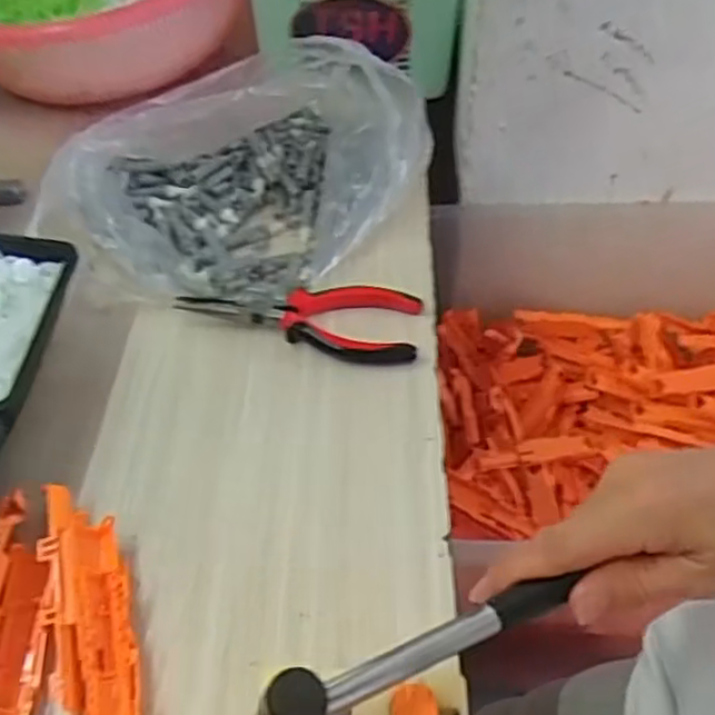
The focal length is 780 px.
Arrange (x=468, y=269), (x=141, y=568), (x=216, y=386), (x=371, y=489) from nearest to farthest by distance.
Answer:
(x=141, y=568), (x=371, y=489), (x=216, y=386), (x=468, y=269)

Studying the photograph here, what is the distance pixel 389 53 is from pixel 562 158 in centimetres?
18.5

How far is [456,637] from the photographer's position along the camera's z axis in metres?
0.32

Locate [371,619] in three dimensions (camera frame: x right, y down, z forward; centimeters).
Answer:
(0.7, 12.9, 37.7)

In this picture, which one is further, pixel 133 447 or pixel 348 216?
pixel 348 216

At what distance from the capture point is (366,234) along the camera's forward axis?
56.0 cm

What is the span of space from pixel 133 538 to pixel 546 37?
487 millimetres

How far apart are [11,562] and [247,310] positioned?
0.21 metres

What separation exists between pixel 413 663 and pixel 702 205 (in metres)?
0.56

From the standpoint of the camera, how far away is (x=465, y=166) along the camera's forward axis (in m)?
0.69

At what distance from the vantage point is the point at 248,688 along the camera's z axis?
351 millimetres

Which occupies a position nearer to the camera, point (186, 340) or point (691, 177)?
point (186, 340)

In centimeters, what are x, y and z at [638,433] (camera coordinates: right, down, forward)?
(27.1, 7.4, 76.0)

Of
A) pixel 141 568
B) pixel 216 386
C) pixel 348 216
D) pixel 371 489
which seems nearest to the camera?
pixel 141 568

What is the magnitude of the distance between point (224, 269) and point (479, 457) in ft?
1.07

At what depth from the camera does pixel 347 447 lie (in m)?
0.46

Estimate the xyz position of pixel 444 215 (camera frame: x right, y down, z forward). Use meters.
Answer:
(0.078, -0.128, 0.713)

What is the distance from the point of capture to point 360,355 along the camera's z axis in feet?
1.60

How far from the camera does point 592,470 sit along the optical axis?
755 mm

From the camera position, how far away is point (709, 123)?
0.67m

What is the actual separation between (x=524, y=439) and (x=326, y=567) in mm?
392

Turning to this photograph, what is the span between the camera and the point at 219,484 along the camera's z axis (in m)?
0.43

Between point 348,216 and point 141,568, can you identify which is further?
point 348,216
